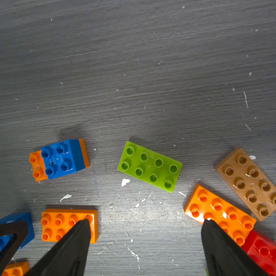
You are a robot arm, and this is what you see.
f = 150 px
Question: To center the gripper on the red brick at (266, 250), go left or right?
Answer: Right.

Question: Should the gripper go up or down in the onboard camera view so it's aimed squarely at the red brick at (266, 250)?
Answer: Down.

Question: What side-to-side motion aligns the claw with the tan brick at (251, 184)?
Answer: Right: 9.7cm.

Question: By how much, and which way, is the slanted orange brick at (219, 212) off to the side of the gripper?
Answer: Right: 6.8cm.

Question: How far forward is the tan brick at (251, 184), measured from the fingertips along where the gripper points?
Answer: 5.4cm.

